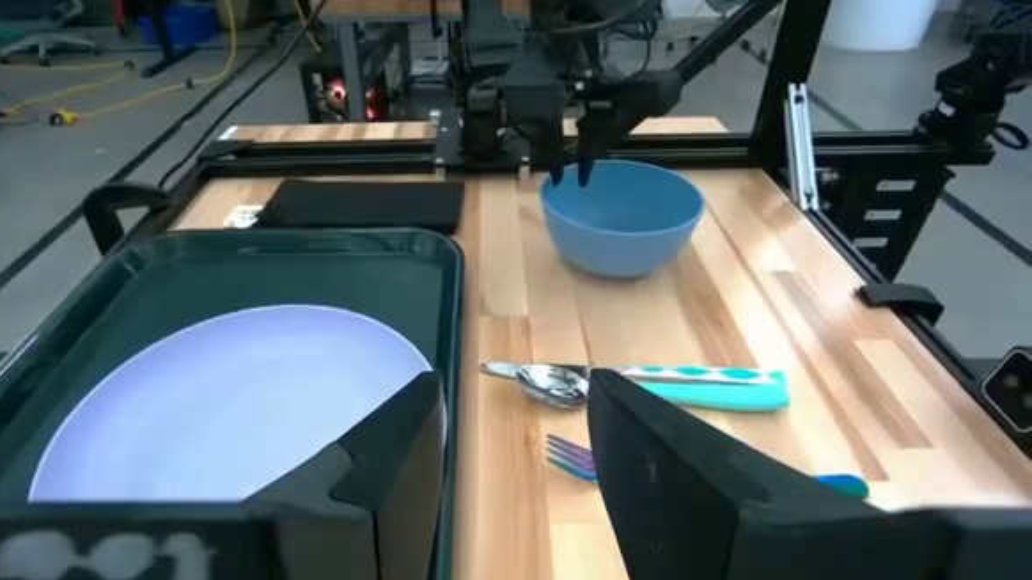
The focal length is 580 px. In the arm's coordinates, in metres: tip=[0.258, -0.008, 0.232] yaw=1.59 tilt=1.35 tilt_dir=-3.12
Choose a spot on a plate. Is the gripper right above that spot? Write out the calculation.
Plate: pixel (218, 408)
Going straight down, the gripper lands: below the image
Error right in the image ~ -0.197 m
Error up in the image ~ 0.224 m
Image right, in the arm's axes = (cos(yaw), sin(yaw)) = (cos(1.59), sin(1.59)) = (-0.019, 1.000)
Image up, in the arm's axes = (-sin(yaw), cos(yaw)) = (-1.000, -0.019)
Move = error right * image right + error up * image up = -0.197 * (-0.019, 1.000) + 0.224 * (-1.000, -0.019) = (-0.220, -0.201) m
Target = tip + move = (0.258, -0.008) + (-0.220, -0.201) = (0.038, -0.209) m
Length of the move = sqrt((-0.220)**2 + (-0.201)**2) = 0.298 m
Lined up (within 0.02 m)? 0.298 >= 0.02, so no
